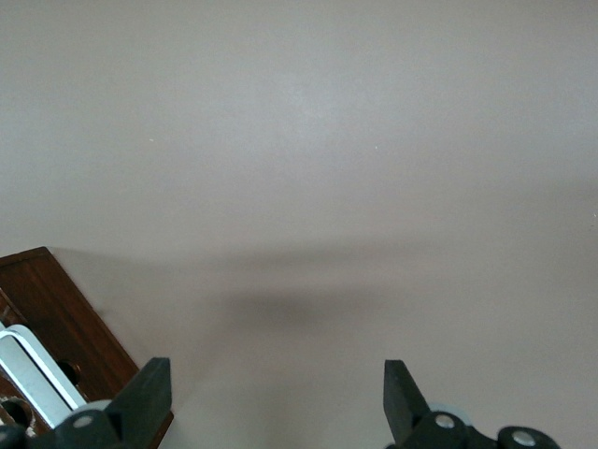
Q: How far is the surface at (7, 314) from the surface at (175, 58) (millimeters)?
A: 411 millimeters.
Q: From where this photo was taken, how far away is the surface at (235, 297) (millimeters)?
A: 598 millimeters.
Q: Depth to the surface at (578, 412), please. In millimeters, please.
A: 630 millimeters.
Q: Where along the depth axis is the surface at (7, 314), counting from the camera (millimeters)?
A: 464 millimeters.
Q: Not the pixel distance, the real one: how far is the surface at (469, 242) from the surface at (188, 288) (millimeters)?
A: 460 millimeters.
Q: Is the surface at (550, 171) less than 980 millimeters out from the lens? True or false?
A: True.
